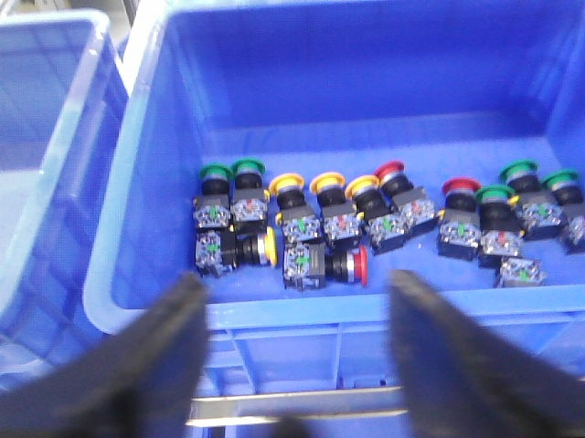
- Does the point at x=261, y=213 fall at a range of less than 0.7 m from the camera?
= yes
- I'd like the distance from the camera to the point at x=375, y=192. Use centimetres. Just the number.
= 45.4
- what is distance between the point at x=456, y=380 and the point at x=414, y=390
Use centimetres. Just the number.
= 2.0
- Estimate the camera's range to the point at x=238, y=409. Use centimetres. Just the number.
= 35.3
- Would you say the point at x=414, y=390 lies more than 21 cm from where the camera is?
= no
